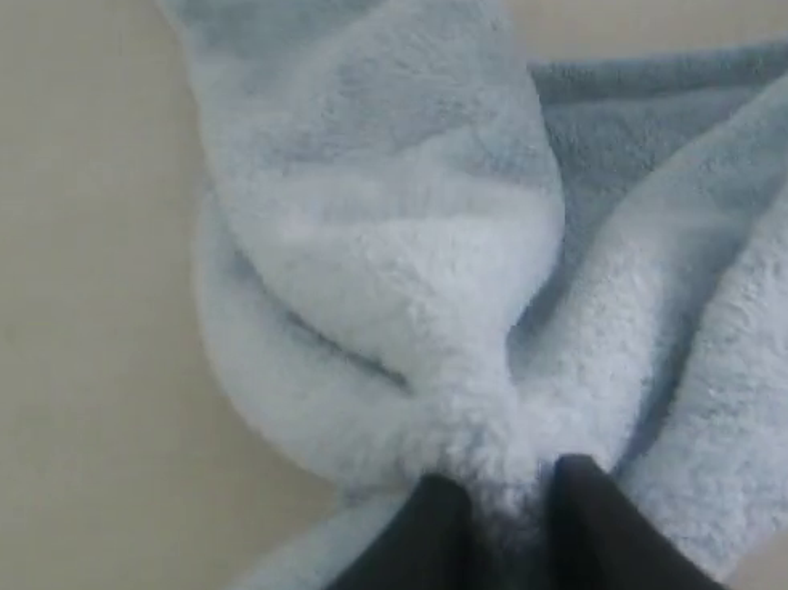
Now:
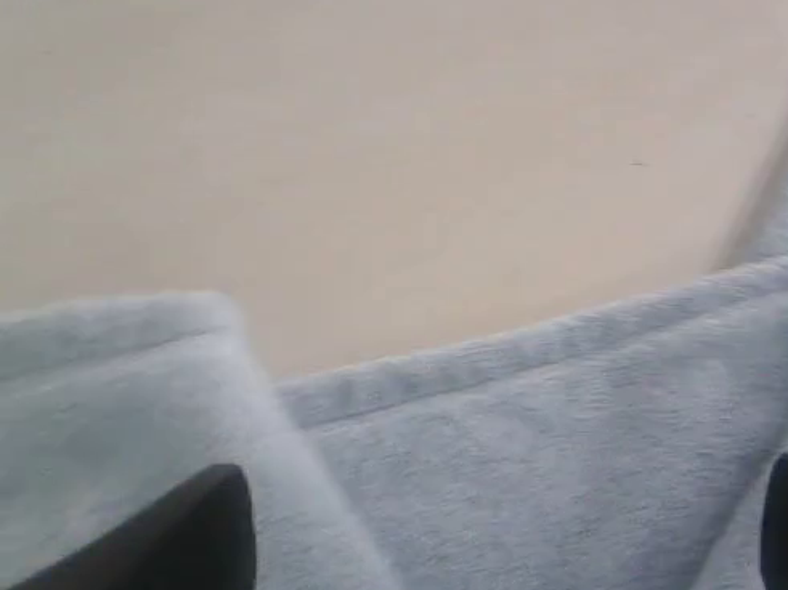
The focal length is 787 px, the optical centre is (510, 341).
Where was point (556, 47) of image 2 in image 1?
out of view
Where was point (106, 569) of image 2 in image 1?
on the gripper
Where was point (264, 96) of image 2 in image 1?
out of view
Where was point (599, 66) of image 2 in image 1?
out of view
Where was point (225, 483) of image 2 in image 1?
on the gripper
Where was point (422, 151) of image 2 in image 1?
out of view
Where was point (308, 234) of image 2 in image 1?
out of view
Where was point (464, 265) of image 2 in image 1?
out of view
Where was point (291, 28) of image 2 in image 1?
out of view
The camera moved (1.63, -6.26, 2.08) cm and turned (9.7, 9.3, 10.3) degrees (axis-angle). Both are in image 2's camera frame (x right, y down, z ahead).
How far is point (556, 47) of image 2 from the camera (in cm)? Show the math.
In image 1: out of view, so can't triangulate
Depth ≈ 37.9 cm
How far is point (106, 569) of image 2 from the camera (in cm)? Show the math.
In image 1: it moves with the camera, so can't triangulate
Depth ≈ 8.4 cm
